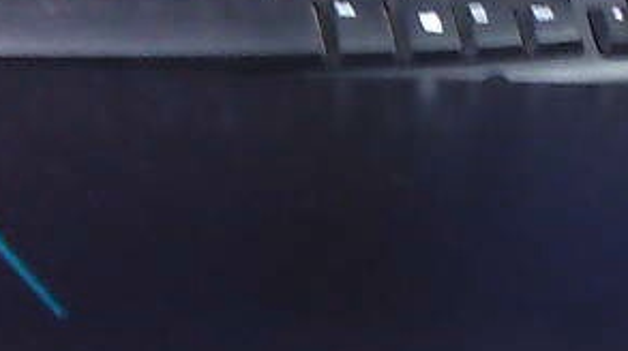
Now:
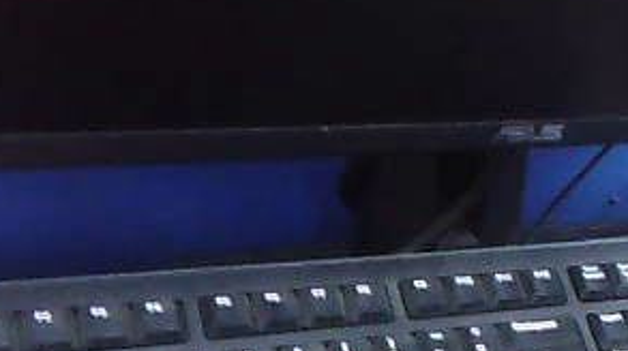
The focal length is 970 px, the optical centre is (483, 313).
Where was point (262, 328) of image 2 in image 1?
out of view
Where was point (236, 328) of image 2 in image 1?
out of view
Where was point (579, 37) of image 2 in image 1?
out of view
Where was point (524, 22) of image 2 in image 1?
out of view
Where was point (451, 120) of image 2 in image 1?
out of view
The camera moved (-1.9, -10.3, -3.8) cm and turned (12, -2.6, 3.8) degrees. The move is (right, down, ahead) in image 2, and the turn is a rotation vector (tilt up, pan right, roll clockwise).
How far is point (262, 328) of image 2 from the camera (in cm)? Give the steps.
In image 1: out of view, so can't triangulate
Estimated depth ≈ 38.2 cm
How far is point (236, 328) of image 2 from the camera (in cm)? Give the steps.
In image 1: out of view, so can't triangulate
Estimated depth ≈ 37.8 cm
